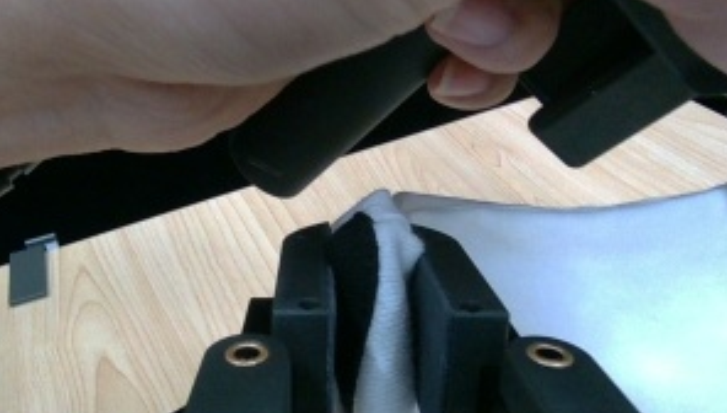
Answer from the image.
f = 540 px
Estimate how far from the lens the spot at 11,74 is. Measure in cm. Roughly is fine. I'd estimate 5 cm.
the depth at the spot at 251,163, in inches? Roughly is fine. The depth is 4 in.
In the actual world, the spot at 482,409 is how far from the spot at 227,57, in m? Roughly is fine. About 0.08 m.
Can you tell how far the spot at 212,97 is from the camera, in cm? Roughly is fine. Around 7 cm.
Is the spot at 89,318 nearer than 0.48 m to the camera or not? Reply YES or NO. YES
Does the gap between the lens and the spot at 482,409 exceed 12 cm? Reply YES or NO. NO
